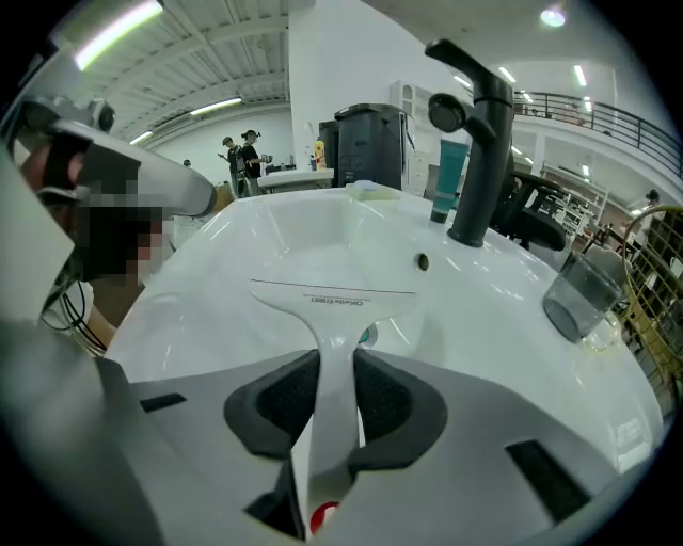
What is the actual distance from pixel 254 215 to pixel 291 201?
8.9 cm

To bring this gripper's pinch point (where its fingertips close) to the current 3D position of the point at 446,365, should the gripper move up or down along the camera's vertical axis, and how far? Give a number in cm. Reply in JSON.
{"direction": "down", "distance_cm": 4.7}

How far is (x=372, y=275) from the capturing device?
0.27m

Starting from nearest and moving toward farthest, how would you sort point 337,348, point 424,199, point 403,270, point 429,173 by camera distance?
point 337,348, point 403,270, point 424,199, point 429,173

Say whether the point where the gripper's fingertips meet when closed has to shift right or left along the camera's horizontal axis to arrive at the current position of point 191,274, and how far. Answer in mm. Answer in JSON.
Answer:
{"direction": "left", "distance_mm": 143}

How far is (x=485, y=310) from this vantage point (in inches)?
4.10

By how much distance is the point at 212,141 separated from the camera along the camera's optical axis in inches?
117.97

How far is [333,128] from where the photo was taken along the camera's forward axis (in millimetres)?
1419

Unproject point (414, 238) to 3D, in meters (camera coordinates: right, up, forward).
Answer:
(0.091, 0.039, 0.184)

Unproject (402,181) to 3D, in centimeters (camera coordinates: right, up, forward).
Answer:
(59.1, 83.0, 134.5)

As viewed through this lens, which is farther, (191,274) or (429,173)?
(429,173)

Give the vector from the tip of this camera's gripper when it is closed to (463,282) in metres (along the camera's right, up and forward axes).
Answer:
(0.119, 0.042, 0.018)

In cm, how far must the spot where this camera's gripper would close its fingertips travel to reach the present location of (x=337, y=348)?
1.0

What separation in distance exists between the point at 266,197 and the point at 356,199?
0.23 m

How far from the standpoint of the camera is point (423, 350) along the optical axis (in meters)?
0.17

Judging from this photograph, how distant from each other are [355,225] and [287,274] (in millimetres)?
167

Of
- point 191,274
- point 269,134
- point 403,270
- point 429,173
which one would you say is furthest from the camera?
point 269,134

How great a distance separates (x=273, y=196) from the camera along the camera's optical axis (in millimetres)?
366

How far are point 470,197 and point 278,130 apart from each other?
515.1cm

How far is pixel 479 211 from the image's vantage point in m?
0.13

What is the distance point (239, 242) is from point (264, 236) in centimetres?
7.4

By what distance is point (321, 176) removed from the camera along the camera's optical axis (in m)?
0.91

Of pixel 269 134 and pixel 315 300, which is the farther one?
pixel 269 134

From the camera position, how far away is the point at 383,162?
1.18 meters

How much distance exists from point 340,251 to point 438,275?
0.737ft

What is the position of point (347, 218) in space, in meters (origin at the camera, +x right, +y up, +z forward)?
(0.017, 0.115, 0.344)

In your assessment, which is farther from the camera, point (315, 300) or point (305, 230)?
point (305, 230)
